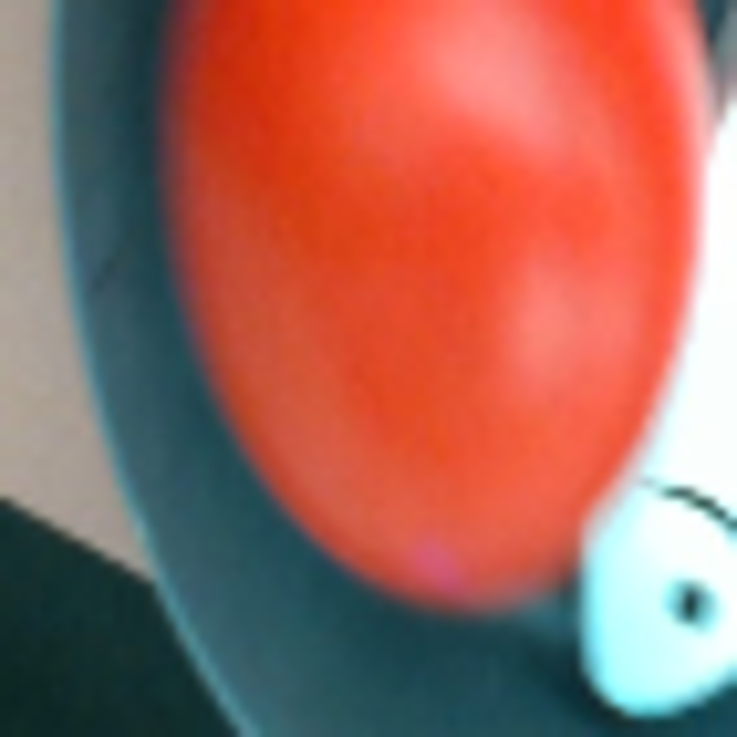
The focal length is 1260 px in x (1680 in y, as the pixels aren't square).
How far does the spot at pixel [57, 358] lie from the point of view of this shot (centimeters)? Its depth is about 18.7 centimeters.
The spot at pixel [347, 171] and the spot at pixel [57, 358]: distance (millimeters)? Roughly 83 millimeters in a straight line.
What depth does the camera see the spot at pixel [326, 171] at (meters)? Roughly 0.118 meters from the viewpoint.
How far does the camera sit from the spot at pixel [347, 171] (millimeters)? Depth: 117 millimeters.
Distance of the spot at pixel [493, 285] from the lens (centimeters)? The spot at pixel [493, 285] sits about 11.7 centimeters away.
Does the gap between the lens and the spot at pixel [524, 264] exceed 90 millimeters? Yes
